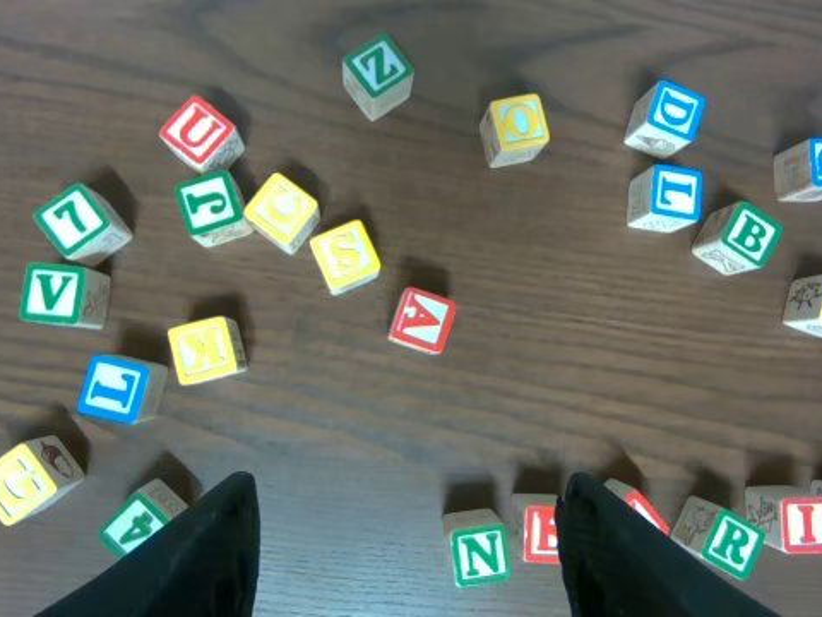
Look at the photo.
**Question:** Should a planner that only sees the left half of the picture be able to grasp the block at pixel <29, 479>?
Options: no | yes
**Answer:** yes

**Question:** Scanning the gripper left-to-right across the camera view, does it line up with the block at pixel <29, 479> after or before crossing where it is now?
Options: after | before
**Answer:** before

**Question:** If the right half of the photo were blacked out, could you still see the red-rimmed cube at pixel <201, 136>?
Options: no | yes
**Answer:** yes

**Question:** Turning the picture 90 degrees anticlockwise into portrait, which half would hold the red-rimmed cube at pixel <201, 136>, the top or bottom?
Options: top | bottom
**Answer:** bottom

